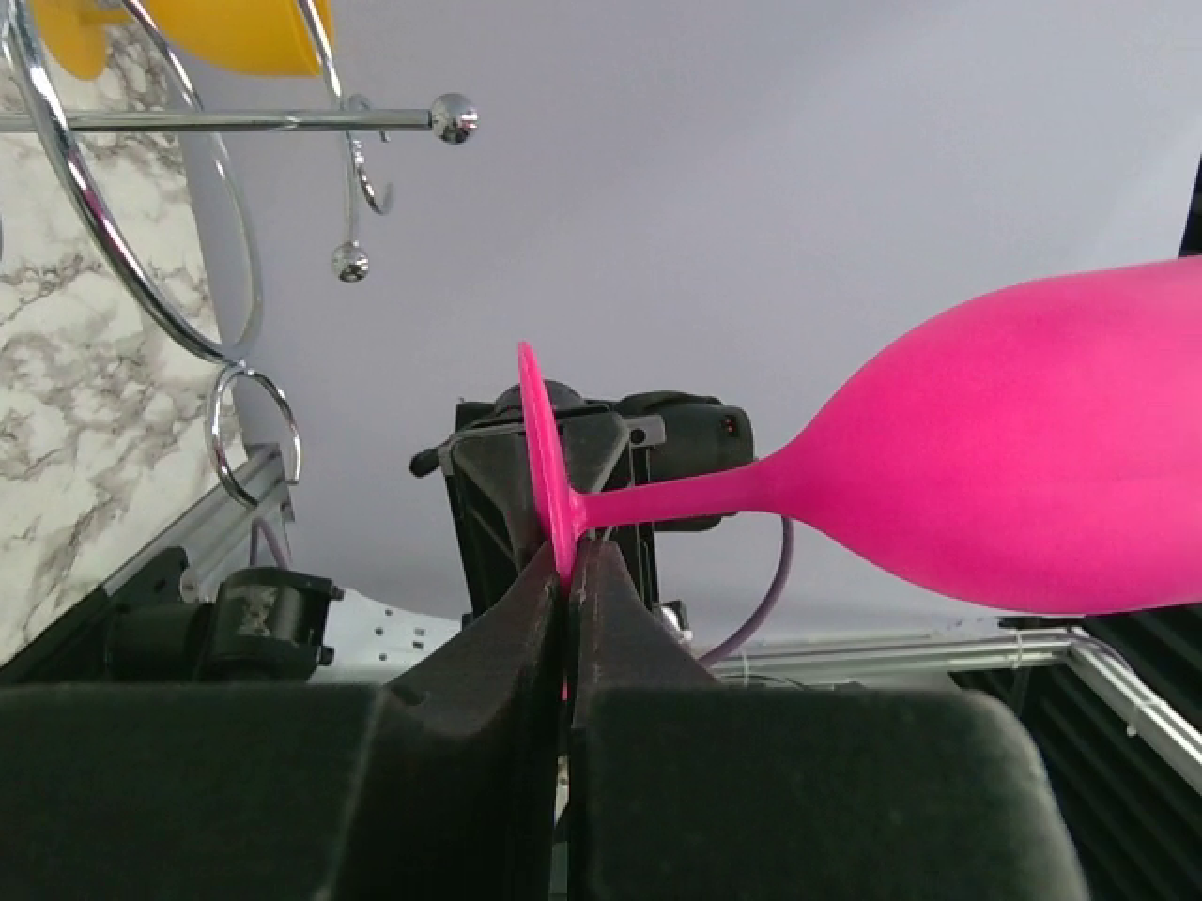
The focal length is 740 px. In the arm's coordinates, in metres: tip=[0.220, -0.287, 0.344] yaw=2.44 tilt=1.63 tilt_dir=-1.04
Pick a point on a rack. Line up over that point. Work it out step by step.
Rack: pixel (453, 121)
Where the gripper would land: (572, 551)
Gap right in the picture ≈ -0.129 m
Gap up in the picture ≈ 0.014 m
Picture right, in the arm's axes = (cos(yaw), sin(yaw)) = (cos(2.44), sin(2.44)) = (-0.764, 0.645)
Picture up, in the arm's axes = (-sin(yaw), cos(yaw)) = (-0.645, -0.764)
Move = gap right × picture right + gap up × picture up = -0.129 × (-0.764, 0.645) + 0.014 × (-0.645, -0.764) = (0.090, -0.094) m
Goal = tip + move = (0.220, -0.287) + (0.090, -0.094) = (0.310, -0.381) m
Distance to move = √(0.090² + (-0.094)²) = 0.130 m
Lined up to begin with (within 0.02 m)? 0.130 ≥ 0.02, so no
